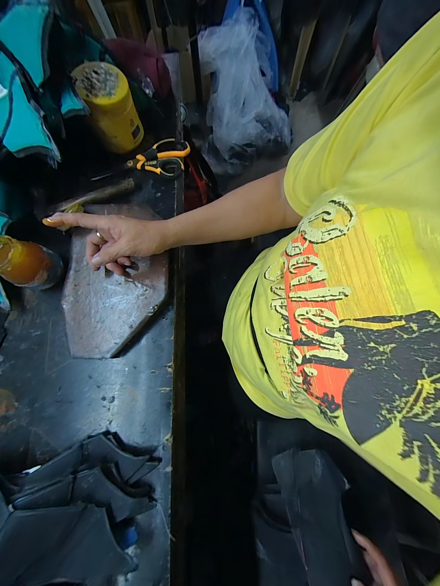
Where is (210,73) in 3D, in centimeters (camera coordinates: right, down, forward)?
(-5.3, -123.5, 115.1)

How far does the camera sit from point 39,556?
233 millimetres

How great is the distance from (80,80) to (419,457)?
619mm

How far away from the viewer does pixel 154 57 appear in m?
0.411

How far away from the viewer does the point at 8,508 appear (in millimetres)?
233

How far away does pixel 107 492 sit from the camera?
265 mm

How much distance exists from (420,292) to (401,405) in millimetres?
84

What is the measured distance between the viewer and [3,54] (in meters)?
0.294

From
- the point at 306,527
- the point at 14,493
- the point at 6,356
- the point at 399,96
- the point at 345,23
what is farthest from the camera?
the point at 345,23

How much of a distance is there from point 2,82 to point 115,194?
206mm

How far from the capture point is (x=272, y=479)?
0.460 m

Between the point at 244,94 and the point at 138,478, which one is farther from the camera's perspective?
the point at 244,94

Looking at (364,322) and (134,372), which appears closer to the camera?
(364,322)

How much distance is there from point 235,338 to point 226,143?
1.244 meters

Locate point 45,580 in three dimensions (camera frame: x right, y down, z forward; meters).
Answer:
(-0.200, 0.329, 0.235)

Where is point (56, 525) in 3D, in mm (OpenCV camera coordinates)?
(-192, 274, 241)

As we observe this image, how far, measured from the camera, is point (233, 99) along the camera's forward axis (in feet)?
3.695

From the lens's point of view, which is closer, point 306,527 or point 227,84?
point 306,527

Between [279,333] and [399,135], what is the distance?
20.6 cm

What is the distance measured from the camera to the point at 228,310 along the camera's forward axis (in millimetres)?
387

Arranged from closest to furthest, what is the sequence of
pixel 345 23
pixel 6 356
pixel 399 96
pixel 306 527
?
pixel 399 96, pixel 6 356, pixel 306 527, pixel 345 23

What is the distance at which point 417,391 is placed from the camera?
0.147 m

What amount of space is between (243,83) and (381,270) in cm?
148.8
